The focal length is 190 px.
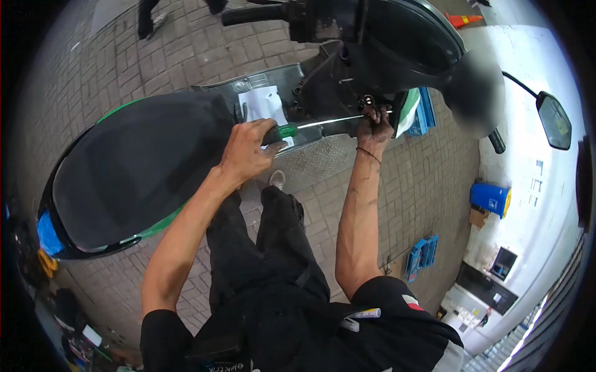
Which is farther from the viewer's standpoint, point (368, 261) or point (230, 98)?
point (230, 98)

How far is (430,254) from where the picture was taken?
2.157 metres

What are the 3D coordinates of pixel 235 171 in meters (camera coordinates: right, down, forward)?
(-0.107, -0.021, 0.306)

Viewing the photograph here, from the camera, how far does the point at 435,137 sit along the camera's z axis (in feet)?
5.820

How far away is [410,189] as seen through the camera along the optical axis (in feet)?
5.877

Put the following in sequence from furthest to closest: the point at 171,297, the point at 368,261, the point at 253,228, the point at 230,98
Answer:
the point at 253,228 → the point at 230,98 → the point at 368,261 → the point at 171,297

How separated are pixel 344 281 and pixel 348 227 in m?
0.108

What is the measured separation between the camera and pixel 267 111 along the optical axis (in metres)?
0.782

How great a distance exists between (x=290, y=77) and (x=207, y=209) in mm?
792

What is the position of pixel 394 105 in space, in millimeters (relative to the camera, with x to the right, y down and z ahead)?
(246, -203, 418)

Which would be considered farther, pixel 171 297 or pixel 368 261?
pixel 368 261

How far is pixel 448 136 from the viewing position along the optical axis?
6.220 ft

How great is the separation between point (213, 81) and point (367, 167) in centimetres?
110.5

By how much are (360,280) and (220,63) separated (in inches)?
52.32

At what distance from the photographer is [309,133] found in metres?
0.915

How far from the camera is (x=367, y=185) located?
37.3 cm

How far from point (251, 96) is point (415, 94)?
0.637 meters

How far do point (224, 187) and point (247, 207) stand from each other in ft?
3.514

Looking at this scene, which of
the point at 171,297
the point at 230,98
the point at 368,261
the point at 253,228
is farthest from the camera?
the point at 253,228

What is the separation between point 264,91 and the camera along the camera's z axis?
0.764 meters

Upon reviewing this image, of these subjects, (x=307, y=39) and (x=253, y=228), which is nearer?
(x=307, y=39)

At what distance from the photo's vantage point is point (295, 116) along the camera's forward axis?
84.4 centimetres

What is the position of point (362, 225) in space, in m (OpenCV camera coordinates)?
(0.122, 0.080, 0.350)
